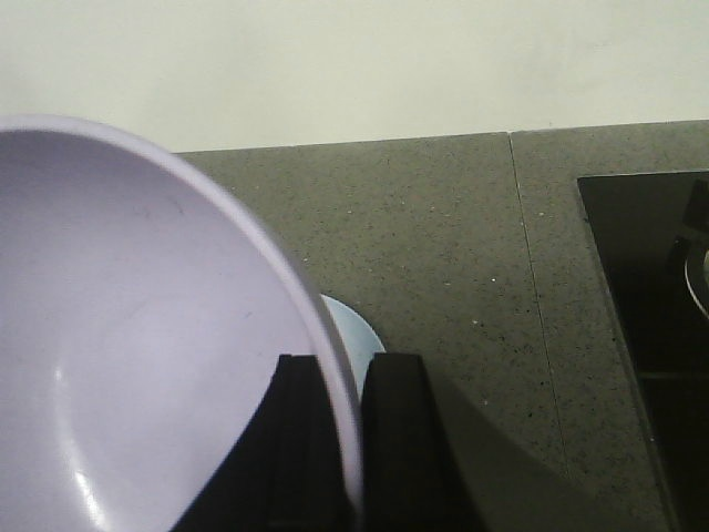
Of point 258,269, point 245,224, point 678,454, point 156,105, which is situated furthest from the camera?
point 156,105

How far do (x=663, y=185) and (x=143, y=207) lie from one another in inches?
21.67

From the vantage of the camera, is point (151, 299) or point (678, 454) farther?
point (678, 454)

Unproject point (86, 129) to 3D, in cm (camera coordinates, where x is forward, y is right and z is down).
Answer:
(11.1, -5.4, -2.5)

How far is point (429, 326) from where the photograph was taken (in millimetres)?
472

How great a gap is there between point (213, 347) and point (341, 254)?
0.40m

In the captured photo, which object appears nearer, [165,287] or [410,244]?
[165,287]

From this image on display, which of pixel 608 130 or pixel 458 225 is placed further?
pixel 608 130

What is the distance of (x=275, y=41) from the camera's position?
0.62m

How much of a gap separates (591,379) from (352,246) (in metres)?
0.25

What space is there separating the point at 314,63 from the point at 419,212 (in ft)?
0.71

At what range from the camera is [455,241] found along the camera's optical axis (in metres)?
0.54

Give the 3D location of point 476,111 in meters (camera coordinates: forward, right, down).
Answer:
(0.656, 0.144, -0.168)

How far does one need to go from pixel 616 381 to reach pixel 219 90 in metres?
0.54

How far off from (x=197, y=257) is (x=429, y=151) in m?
0.55

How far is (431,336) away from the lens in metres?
0.47

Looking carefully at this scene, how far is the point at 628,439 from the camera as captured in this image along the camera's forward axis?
0.38 meters

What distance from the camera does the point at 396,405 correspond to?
0.312 ft

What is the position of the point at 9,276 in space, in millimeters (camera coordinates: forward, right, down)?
(150, -94, 6)

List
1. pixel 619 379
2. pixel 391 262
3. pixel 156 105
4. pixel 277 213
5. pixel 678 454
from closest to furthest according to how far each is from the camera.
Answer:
1. pixel 678 454
2. pixel 619 379
3. pixel 391 262
4. pixel 277 213
5. pixel 156 105

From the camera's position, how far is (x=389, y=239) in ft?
1.83

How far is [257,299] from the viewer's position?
0.14 metres

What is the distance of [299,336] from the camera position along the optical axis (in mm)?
137
